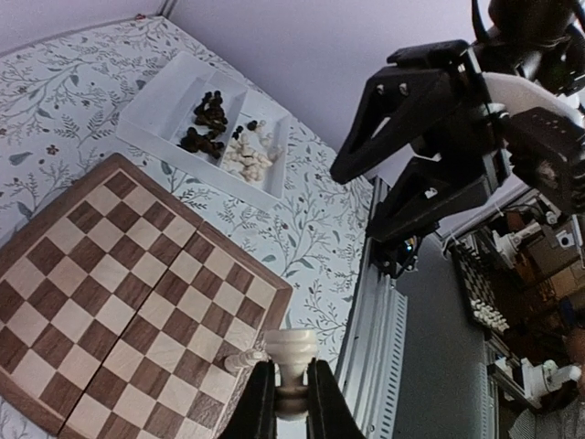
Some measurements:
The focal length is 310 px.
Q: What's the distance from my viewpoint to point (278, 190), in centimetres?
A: Its depth is about 48.2 centimetres.
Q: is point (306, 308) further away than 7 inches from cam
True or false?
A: True.
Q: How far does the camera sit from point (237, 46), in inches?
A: About 27.3 inches from the camera.
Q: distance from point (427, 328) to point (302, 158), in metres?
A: About 0.435 metres, straight-line.
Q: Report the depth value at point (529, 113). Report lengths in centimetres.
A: About 11.1 centimetres from the camera.
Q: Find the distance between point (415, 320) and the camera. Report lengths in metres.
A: It's roughly 0.558 metres from the lens.
